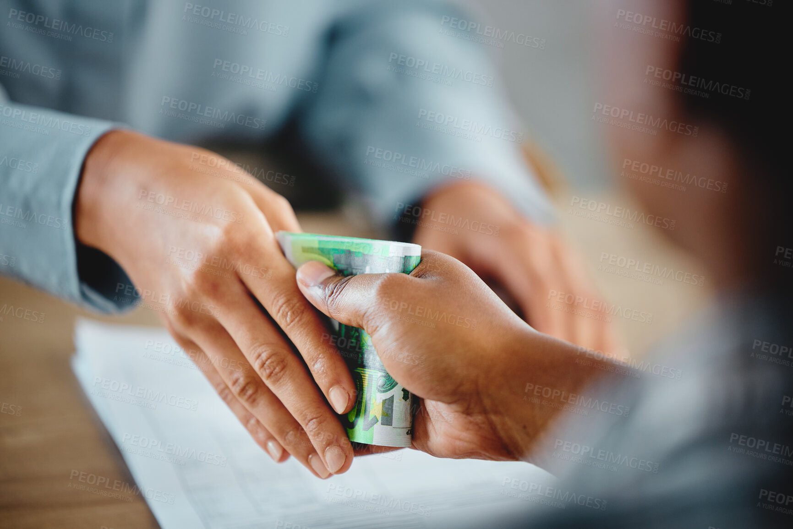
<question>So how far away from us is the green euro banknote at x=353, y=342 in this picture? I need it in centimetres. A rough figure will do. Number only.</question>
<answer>26</answer>
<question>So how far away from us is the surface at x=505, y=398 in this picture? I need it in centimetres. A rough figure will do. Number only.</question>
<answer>25</answer>
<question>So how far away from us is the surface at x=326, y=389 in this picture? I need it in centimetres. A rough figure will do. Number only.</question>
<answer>25</answer>
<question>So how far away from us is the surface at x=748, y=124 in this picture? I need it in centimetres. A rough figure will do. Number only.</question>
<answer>22</answer>
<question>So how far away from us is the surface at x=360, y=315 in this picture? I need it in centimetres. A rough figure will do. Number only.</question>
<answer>24</answer>
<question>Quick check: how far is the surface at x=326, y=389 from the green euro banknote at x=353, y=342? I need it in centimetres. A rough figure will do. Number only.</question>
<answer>2</answer>
